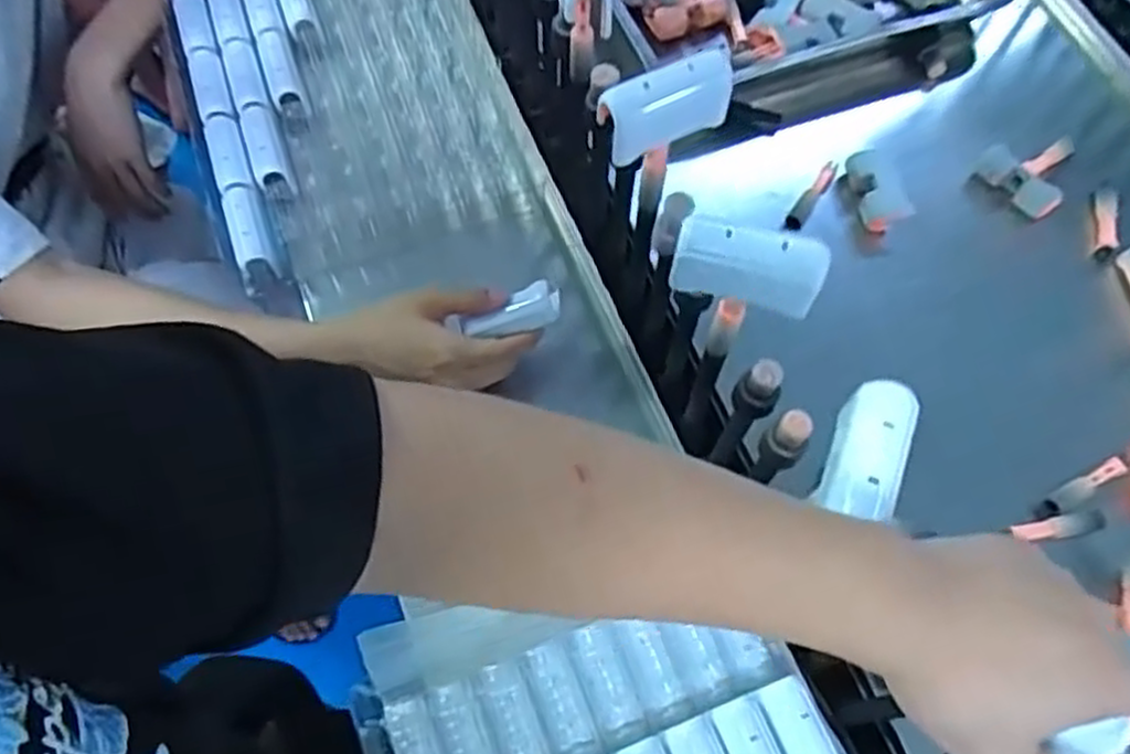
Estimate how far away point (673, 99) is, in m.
0.465
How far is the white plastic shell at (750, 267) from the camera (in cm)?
43.3
